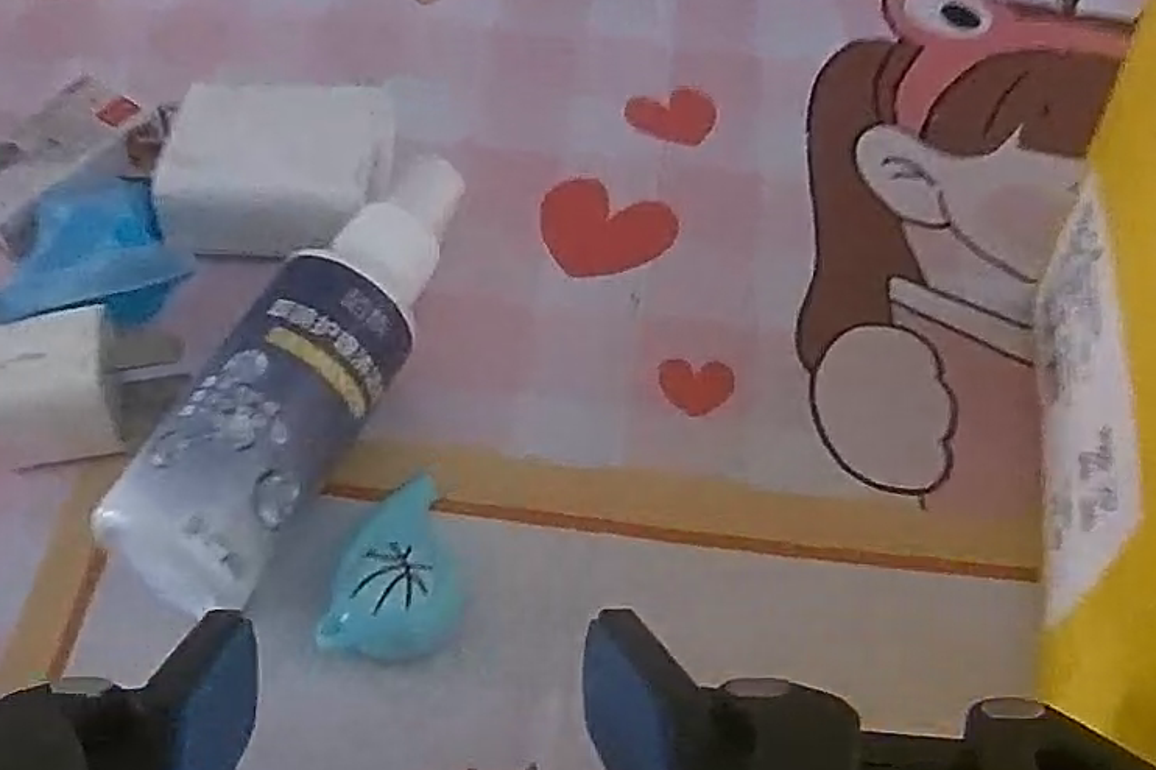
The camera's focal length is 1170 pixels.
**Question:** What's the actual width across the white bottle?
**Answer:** roughly 0.032 m

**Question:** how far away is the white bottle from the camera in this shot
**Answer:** roughly 0.223 m

